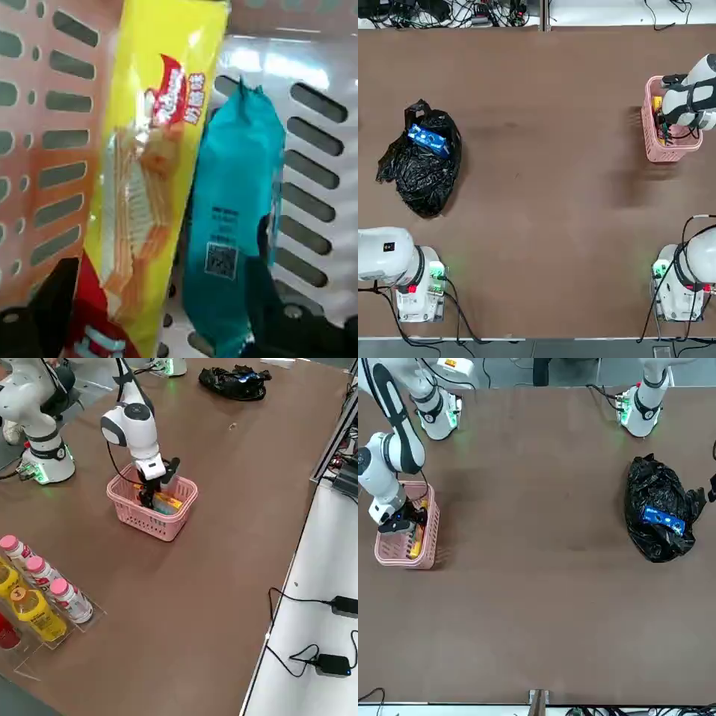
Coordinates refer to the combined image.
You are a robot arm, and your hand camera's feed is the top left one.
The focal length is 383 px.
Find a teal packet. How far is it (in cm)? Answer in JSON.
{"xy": [234, 222], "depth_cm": 16.1}
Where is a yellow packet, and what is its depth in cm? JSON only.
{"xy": [150, 182], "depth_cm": 11.6}
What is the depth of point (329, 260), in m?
0.206
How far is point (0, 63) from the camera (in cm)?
12.0
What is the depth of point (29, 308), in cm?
11.1
